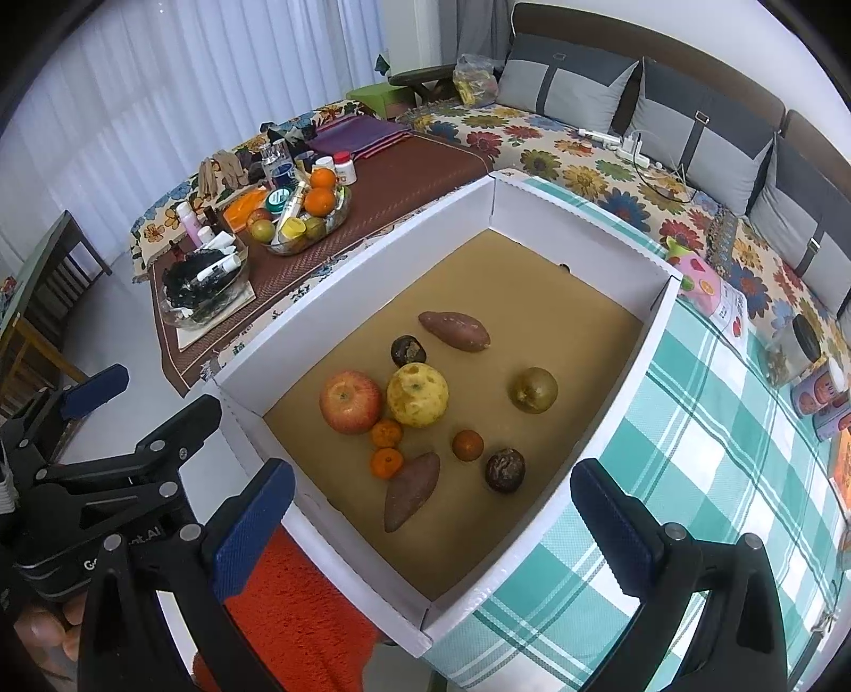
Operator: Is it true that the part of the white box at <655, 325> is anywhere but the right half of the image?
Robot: no
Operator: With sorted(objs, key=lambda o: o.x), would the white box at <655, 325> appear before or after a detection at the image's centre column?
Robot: after
